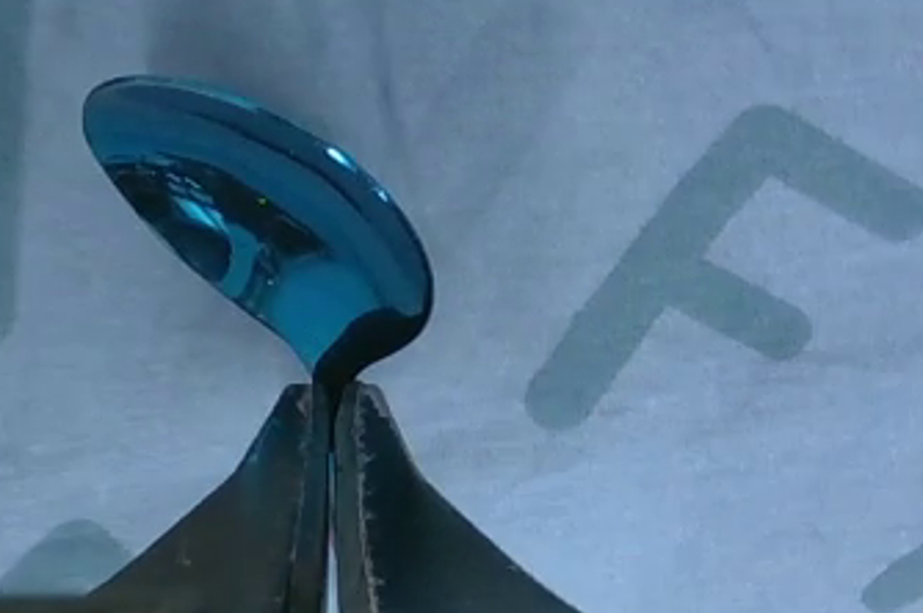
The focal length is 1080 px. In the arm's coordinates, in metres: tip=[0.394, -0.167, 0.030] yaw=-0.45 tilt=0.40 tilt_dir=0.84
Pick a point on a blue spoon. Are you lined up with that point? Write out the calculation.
Blue spoon: pixel (261, 205)
Going straight down, the gripper lands at: (326, 378)
Error right in the picture ≈ -0.008 m
Error up in the picture ≈ 0.034 m
Picture right, in the arm's axes = (cos(yaw), sin(yaw)) = (cos(-0.45), sin(-0.45)) = (0.900, -0.435)
Picture up, in the arm's axes = (-sin(yaw), cos(yaw)) = (0.435, 0.900)
Move = error right * picture right + error up * picture up = -0.008 * (0.900, -0.435) + 0.034 * (0.435, 0.900) = (0.008, 0.034) m
New position = tip + move = (0.394, -0.167) + (0.008, 0.034) = (0.402, -0.133) m
Distance to move = sqrt(0.008^2 + 0.034^2) = 0.035 m
Lined up (within 0.02 m)? 0.035 >= 0.02, so no
